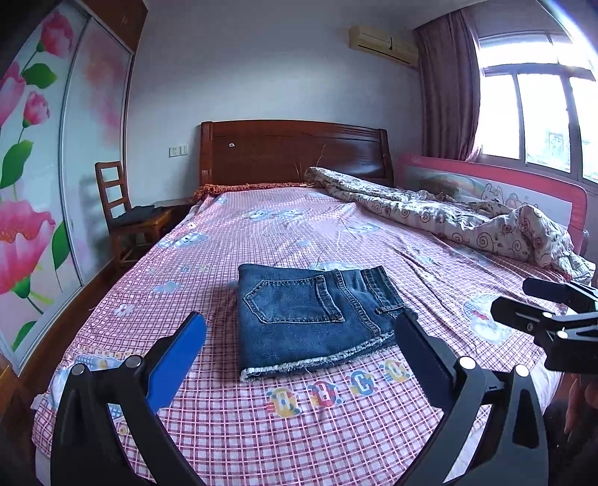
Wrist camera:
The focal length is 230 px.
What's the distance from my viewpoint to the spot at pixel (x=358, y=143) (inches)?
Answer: 77.8 in
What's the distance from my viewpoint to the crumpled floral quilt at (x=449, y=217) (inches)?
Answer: 29.5 in
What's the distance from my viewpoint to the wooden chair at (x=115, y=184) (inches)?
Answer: 45.0 in
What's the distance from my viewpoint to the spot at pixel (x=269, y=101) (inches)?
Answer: 67.1 in
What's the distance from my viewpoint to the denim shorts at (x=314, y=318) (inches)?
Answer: 12.1 in
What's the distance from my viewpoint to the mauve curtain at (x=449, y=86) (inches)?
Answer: 60.7 in
